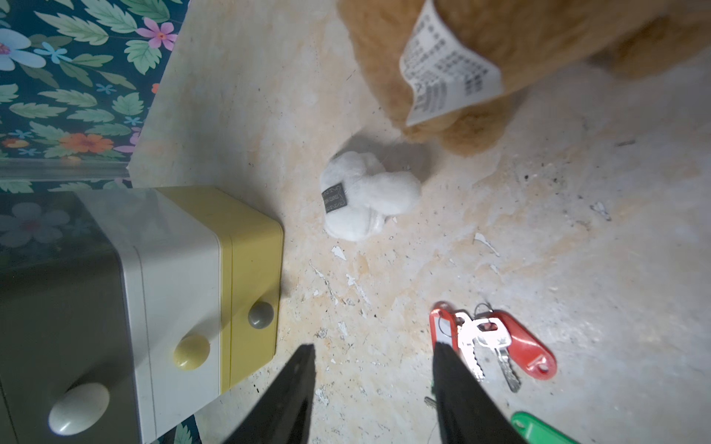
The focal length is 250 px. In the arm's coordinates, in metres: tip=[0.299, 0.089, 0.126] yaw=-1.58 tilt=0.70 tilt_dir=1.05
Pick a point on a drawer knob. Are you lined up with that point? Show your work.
Drawer knob: pixel (190, 352)
Where the gripper would land if lowered straight down: (461, 269)
Error right in the picture ≈ -0.210 m
Error up in the picture ≈ -0.089 m
Picture right, in the arm's axes = (cos(yaw), sin(yaw)) = (cos(-1.58), sin(-1.58)) = (-0.009, -1.000)
Picture up, in the arm's axes = (-sin(yaw), cos(yaw)) = (1.000, -0.009)
Move = error right × picture right + error up × picture up = -0.210 × (-0.009, -1.000) + (-0.089) × (1.000, -0.009) = (-0.087, 0.211) m
Target = tip + move = (0.299, 0.089) + (-0.087, 0.211) = (0.212, 0.300) m
Length of the move = √((-0.087)² + 0.211²) = 0.228 m
Lined up (within 0.02 m)? 0.228 ≥ 0.02, so no
